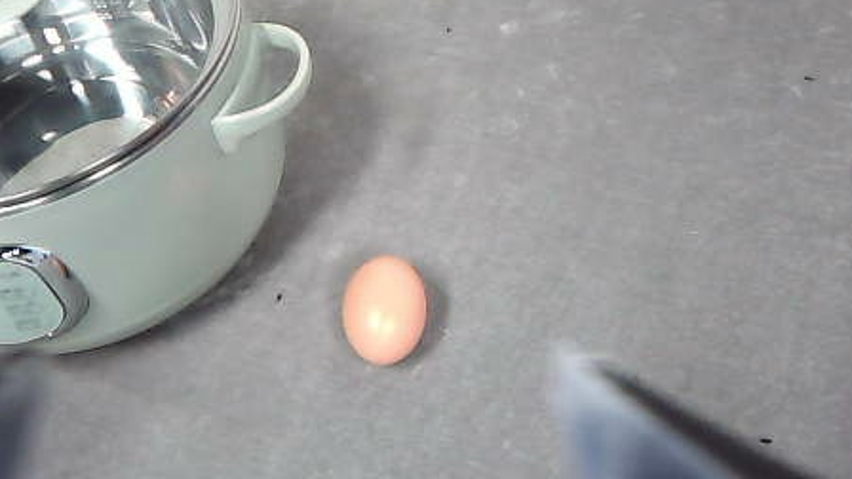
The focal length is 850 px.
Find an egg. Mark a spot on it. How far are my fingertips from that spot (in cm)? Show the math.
Where the fingertips would meet: at (316, 368), depth: about 13.4 cm
Egg: at (387, 310), depth: about 42.0 cm
Ahead = object depth - fingertip depth = 42.0 - 13.4 = 28.6 cm
Right of the fingertips: about 3.4 cm
Down from the fingertips: about 2.7 cm
Straight-line distance = sqrt(ahead^2 + right^2 + down^2) = sqrt(28.6^2 + 3.4^2 + 2.7^2) = 28.9 cm
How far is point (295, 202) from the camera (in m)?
0.516
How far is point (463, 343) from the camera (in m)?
0.443
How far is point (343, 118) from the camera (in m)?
0.552
